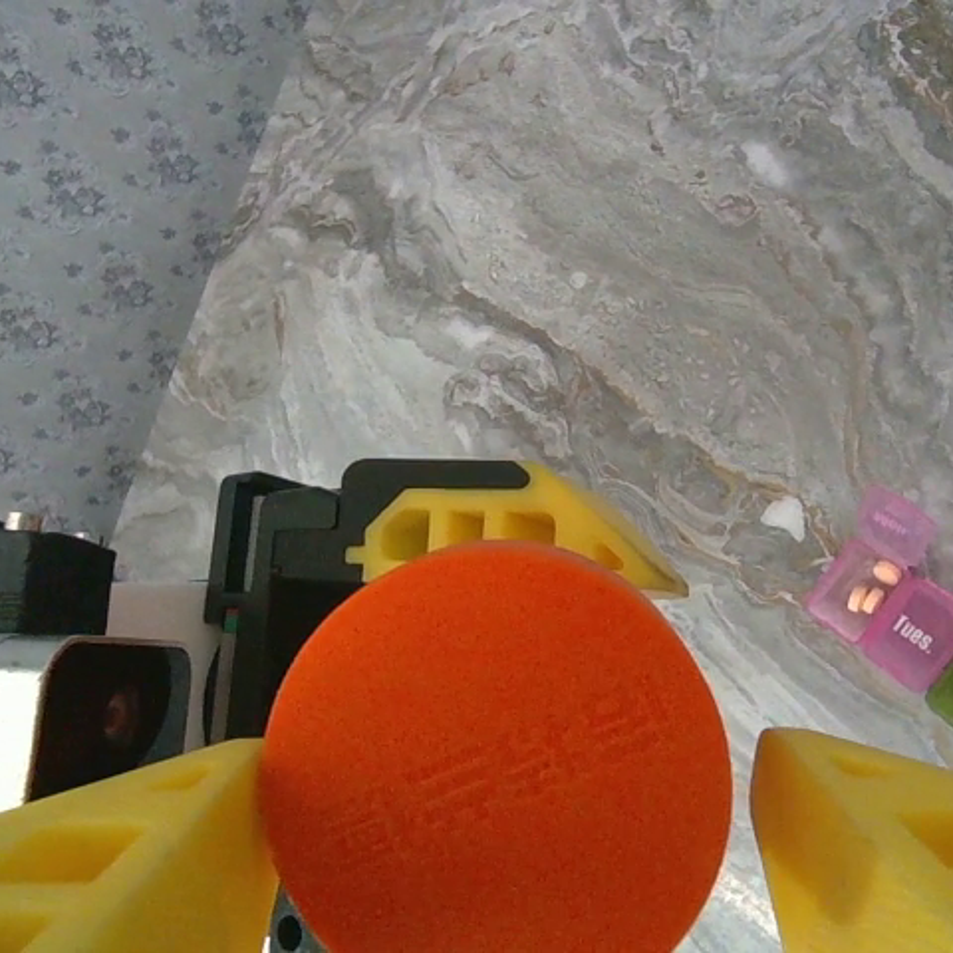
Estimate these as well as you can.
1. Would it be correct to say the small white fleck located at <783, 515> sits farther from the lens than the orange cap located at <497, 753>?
Yes.
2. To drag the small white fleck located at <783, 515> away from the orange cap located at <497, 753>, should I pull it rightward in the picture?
Yes.
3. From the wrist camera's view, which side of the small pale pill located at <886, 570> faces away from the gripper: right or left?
Right.
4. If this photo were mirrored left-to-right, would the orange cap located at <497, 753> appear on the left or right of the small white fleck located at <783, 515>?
Right.
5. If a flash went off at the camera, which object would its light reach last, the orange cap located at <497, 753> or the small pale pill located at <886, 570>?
The small pale pill.
